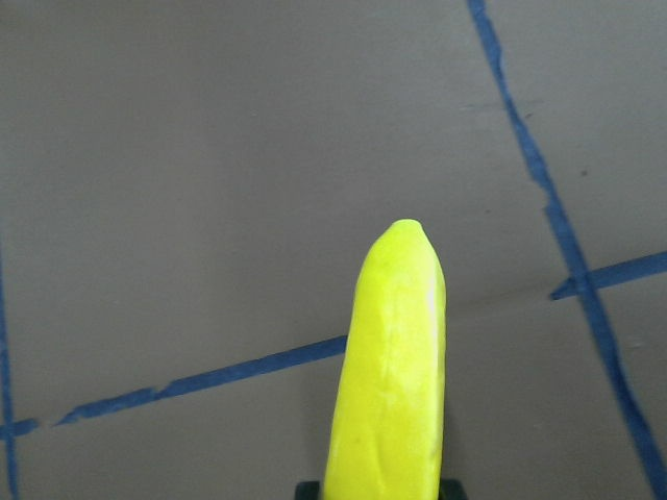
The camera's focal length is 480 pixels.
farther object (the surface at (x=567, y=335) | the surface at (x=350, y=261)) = The surface at (x=350, y=261)
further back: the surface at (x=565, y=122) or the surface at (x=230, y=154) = The surface at (x=230, y=154)
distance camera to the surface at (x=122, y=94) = 0.375 m
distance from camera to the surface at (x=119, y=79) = 0.379 m
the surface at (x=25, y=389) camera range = 0.351 m
